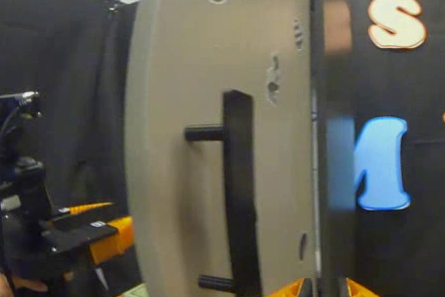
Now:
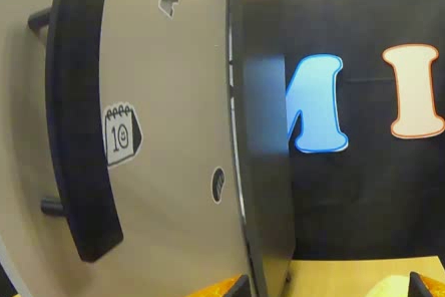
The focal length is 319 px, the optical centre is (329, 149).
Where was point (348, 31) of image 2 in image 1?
[411, 92]
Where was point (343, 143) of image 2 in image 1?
[404, 202]
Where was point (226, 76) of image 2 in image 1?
[311, 151]
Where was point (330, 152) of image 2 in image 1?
[392, 209]
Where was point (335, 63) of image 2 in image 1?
[399, 126]
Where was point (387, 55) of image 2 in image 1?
out of view
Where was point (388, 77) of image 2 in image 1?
out of view
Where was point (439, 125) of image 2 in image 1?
out of view
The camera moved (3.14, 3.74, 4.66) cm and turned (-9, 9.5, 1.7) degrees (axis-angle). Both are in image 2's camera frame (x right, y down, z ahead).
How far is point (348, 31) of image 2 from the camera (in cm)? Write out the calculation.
Same point in image 1: (411, 92)
Lens distortion: too large to triangulate
Estimated depth ~ 83.1 cm
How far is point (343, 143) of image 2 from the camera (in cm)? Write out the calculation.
Same point in image 1: (404, 202)
Lens distortion: too large to triangulate
Estimated depth ~ 85.4 cm
